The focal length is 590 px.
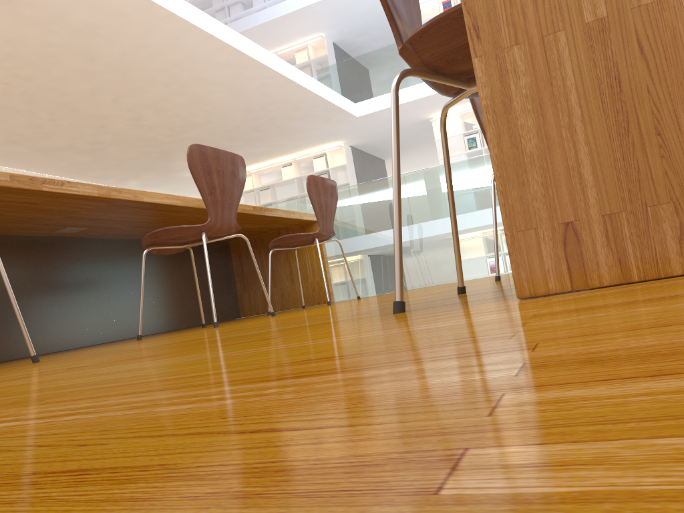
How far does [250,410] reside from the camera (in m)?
0.22

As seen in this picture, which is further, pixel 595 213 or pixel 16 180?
pixel 16 180

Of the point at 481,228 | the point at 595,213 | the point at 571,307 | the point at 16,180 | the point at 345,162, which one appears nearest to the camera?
the point at 571,307

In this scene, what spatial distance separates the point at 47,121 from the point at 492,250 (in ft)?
21.4

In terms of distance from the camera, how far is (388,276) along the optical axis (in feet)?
13.0

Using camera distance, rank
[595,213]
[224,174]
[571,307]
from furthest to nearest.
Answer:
[224,174], [595,213], [571,307]

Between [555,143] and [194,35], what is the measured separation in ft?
20.9

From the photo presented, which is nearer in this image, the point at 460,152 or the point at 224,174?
the point at 224,174

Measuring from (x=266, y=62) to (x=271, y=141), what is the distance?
271cm

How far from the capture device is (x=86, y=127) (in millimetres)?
8232

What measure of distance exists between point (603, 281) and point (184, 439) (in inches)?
20.3

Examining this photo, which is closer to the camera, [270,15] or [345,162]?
[270,15]

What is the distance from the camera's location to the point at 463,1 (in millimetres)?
651

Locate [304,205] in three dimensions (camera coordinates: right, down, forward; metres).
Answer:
(-0.26, -0.36, 4.16)

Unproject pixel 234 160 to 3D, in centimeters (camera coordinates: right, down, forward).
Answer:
(-44, -39, 243)

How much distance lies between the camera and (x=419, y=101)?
29.6 feet

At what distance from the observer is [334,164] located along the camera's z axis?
11001mm

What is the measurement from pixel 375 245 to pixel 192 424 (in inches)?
149

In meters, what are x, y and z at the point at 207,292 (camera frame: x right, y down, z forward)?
(-0.89, 0.24, 3.94)

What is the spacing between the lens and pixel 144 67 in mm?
6820

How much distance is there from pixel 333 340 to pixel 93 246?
292cm

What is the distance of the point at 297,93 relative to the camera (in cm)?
809

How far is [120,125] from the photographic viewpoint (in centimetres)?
837
